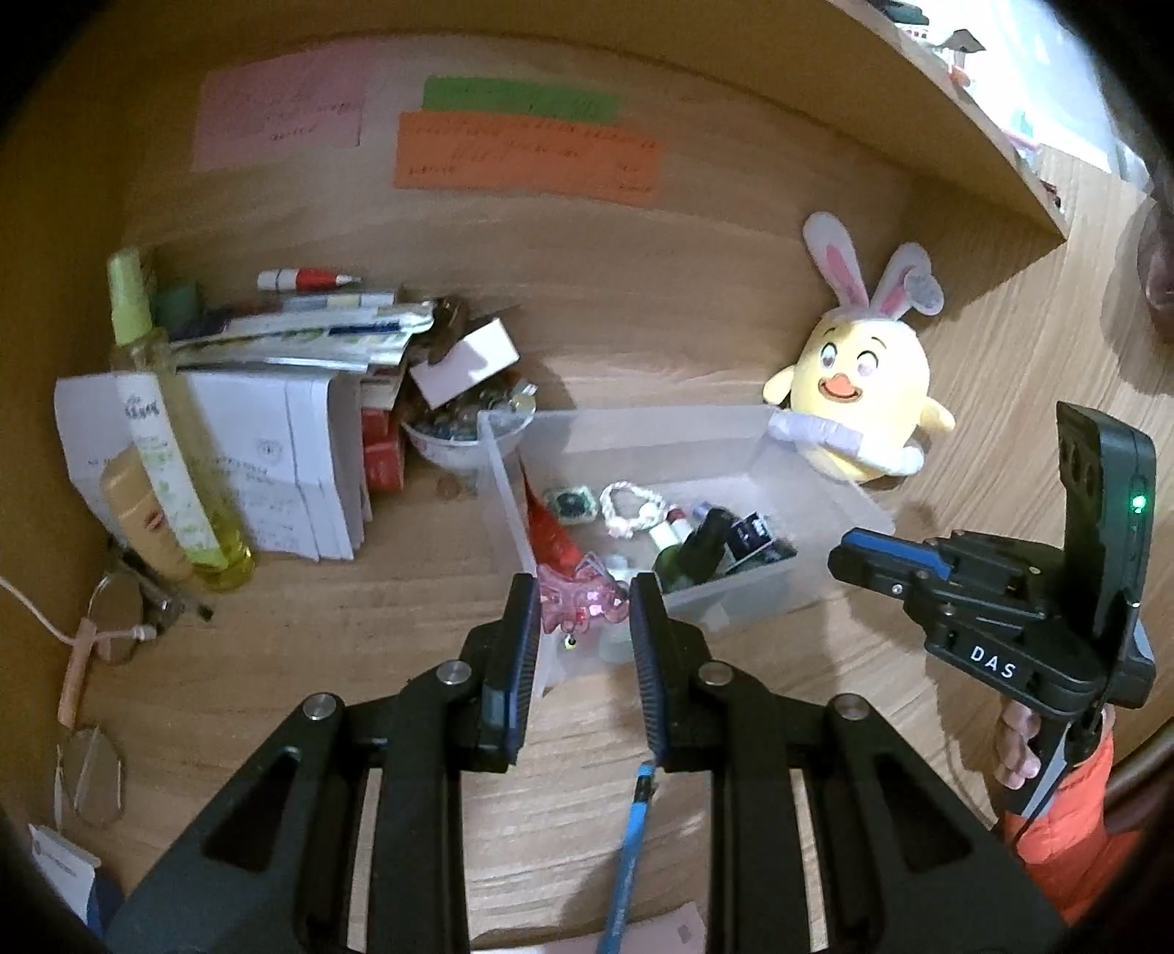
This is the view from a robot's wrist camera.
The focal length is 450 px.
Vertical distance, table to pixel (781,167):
0.29 m
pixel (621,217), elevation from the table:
0.20 m
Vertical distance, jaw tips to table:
0.13 m
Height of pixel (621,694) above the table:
0.00 m
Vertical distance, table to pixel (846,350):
0.13 m
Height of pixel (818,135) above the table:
0.34 m
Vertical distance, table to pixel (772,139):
0.31 m
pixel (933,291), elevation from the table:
0.23 m
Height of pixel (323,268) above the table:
0.15 m
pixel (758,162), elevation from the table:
0.28 m
